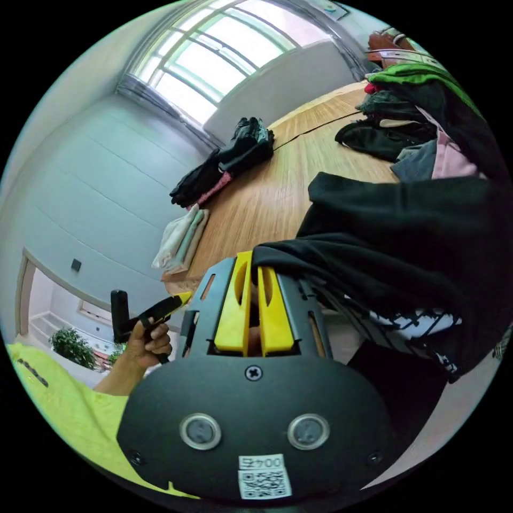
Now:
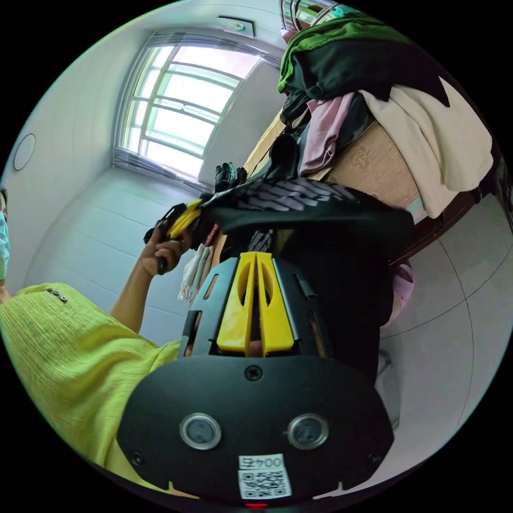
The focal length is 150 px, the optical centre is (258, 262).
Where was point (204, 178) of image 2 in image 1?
[211, 127]
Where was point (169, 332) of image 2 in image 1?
[133, 295]
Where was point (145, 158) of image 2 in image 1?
[153, 90]
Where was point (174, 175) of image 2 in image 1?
[178, 115]
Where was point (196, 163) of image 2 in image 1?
[208, 110]
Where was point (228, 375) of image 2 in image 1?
on the gripper
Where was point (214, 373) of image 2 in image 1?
on the gripper
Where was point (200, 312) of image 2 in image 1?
on the gripper
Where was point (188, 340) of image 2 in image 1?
on the gripper
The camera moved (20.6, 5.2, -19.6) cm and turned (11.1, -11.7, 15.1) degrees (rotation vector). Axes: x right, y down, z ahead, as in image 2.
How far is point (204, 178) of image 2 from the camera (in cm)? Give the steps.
In image 1: (211, 127)
Lens distortion: too large to triangulate
Depth ≈ 265.4 cm
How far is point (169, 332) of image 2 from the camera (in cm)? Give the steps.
In image 1: (133, 295)
Lens distortion: too large to triangulate
Depth ≈ 166.8 cm
